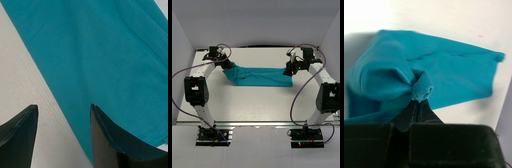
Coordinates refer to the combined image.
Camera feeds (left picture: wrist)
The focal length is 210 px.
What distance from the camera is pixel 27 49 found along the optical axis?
0.997 ft

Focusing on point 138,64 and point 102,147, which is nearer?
point 102,147

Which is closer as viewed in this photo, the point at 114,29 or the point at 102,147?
the point at 102,147

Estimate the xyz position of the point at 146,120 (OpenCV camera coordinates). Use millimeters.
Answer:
(78, 46, 269)

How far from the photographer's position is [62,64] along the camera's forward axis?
293 millimetres

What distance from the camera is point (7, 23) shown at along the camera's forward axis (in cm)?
31.2

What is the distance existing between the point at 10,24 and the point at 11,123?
246 millimetres

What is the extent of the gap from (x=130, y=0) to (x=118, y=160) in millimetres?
259

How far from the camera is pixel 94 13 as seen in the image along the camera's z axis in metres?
0.28

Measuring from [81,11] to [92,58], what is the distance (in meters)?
0.07

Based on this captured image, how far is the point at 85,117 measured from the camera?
285 mm

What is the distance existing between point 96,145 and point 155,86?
0.586 ft

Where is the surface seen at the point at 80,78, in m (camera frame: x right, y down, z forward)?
(-0.005, -0.007, 0.289)

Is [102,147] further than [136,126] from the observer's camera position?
No

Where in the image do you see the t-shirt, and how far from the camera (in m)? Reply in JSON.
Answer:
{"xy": [105, 45], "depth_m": 0.282}

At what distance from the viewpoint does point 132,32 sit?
0.28 meters

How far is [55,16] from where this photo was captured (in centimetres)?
29.7

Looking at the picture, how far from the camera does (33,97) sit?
0.979ft
